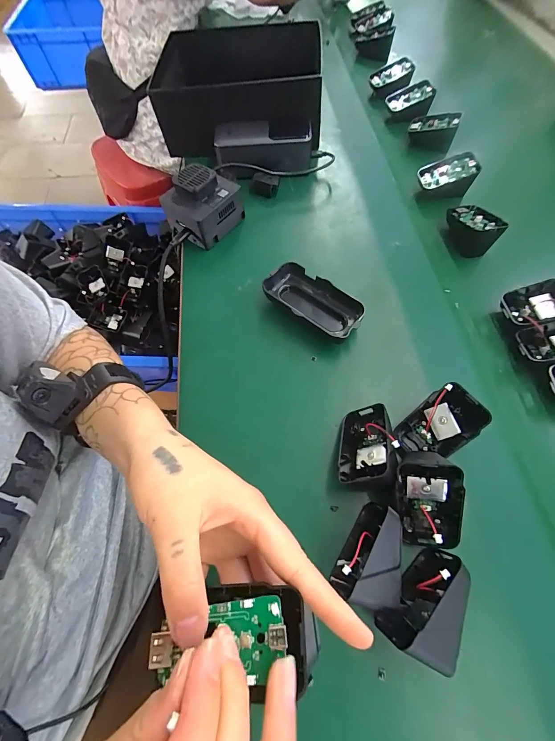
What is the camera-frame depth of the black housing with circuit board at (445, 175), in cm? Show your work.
Edge pixels: (419, 189), (481, 168)
Physical size parallel to the image plane ≈ 8.8 cm
Size in the image = √((481 − 419)² + (189 − 168)²) = 65 px
Focal length ≈ 320 px
Distance = focal length × physical size ÷ size in the image = 320 × 8.8 ÷ 65 = 43.3 cm
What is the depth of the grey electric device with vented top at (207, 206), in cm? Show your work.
Edge pixels: (173, 177), (240, 221)
Physical size parallel to the image plane ≈ 10.1 cm
Size in the image = √((240 − 173)² + (221 − 177)²) = 80 px
Distance = focal length × physical size ÷ size in the image = 320 × 10.1 ÷ 80 = 40.4 cm
